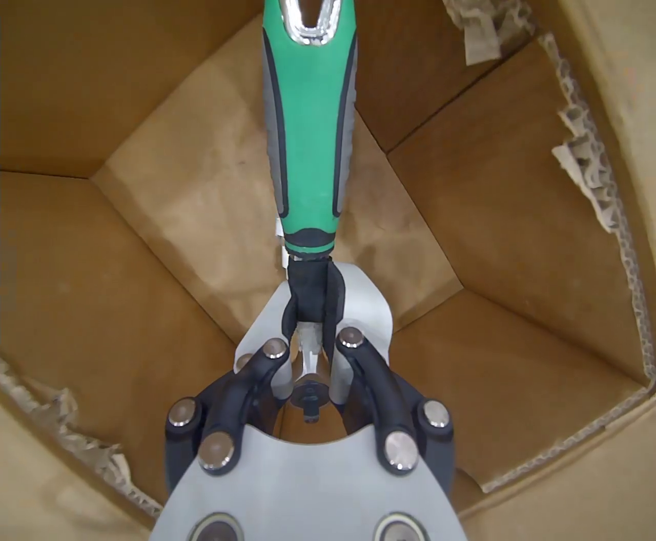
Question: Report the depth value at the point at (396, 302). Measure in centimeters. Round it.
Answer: 24 cm

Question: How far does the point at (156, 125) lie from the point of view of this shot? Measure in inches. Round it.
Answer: 8 in

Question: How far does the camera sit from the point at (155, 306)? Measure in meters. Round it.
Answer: 0.20 m

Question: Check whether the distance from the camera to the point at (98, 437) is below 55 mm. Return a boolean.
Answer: False

